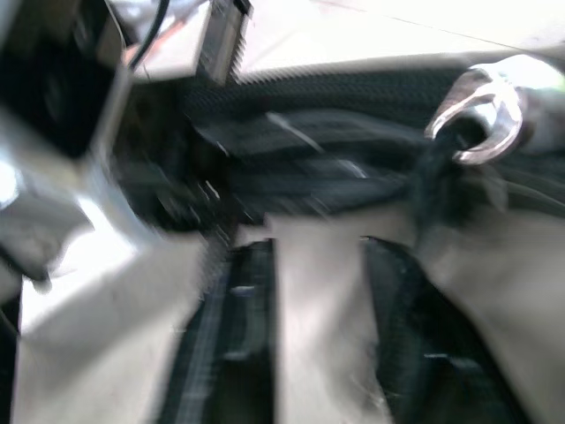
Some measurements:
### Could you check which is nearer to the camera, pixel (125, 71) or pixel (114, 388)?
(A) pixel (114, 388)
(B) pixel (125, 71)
(B) pixel (125, 71)

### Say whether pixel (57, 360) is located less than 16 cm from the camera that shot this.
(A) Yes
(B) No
(B) No

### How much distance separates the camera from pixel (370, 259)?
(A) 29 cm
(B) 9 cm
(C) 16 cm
(B) 9 cm

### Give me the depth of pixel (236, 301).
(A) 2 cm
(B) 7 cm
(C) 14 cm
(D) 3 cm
(B) 7 cm

